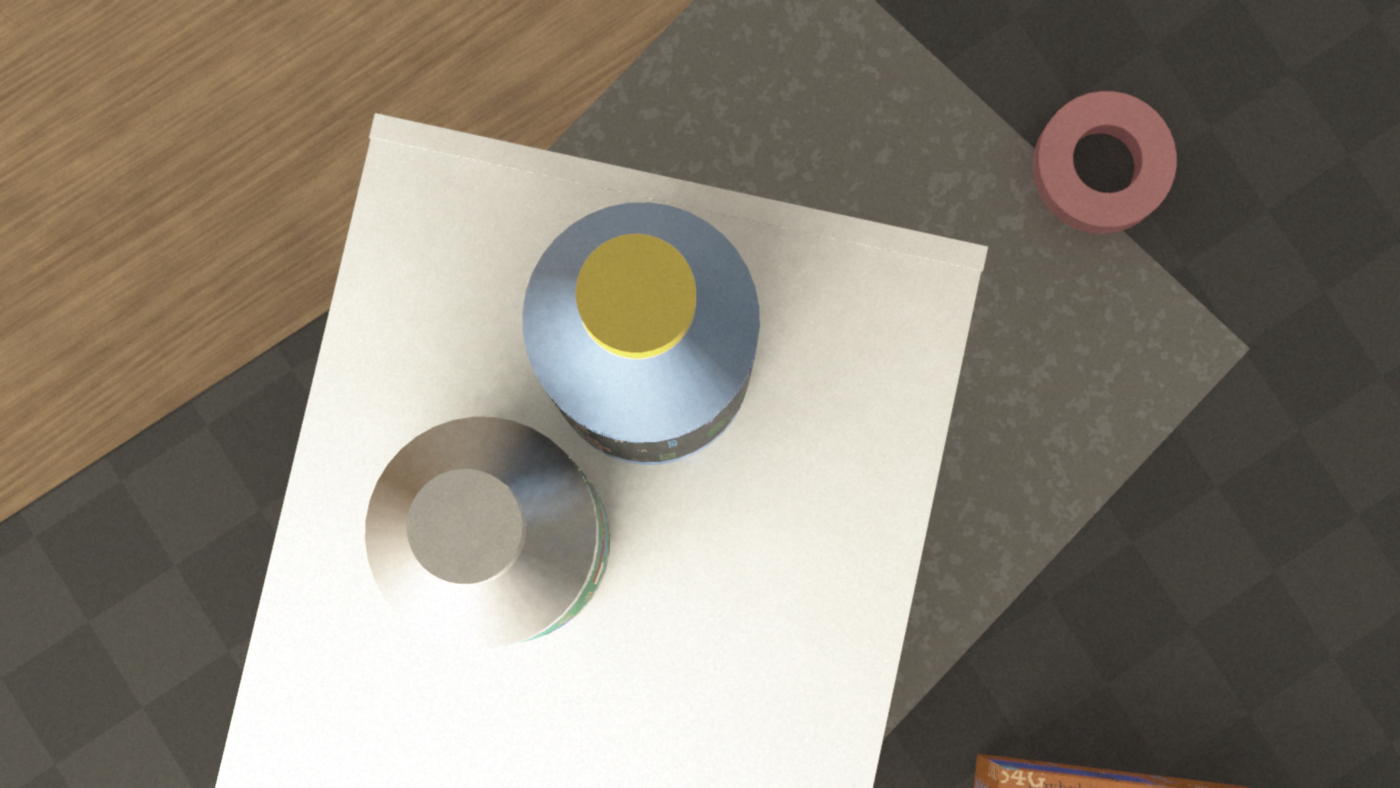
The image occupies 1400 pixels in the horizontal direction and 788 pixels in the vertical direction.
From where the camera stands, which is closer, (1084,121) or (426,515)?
(426,515)

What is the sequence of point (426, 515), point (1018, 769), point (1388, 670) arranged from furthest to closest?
1. point (1388, 670)
2. point (1018, 769)
3. point (426, 515)

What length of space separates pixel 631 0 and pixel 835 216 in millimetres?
1141

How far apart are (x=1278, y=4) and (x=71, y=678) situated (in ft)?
2.10

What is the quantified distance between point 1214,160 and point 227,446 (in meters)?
0.48

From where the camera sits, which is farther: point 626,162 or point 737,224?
point 626,162

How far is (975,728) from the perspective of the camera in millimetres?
999

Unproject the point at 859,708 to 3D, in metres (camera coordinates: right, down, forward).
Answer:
(0.051, 0.100, 0.700)

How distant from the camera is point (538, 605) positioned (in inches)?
23.63

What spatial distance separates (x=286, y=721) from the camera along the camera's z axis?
2.296ft

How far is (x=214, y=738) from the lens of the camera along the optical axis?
99.9 cm

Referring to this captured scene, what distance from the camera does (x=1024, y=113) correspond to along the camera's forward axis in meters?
1.03

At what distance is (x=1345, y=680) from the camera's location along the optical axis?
1.00m

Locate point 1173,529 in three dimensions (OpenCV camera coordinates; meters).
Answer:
(0.217, 0.062, 1.008)

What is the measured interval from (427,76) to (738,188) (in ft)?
2.77

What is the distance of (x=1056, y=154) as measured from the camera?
3.296 ft

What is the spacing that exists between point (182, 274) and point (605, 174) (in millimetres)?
1150

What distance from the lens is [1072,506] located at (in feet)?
3.31

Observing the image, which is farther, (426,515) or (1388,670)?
(1388,670)

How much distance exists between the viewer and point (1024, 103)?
40.42 inches

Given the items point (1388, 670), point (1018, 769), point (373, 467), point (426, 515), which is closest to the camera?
point (426, 515)

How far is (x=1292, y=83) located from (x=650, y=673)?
1.632 ft

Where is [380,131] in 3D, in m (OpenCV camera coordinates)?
(-0.104, -0.086, 0.718)
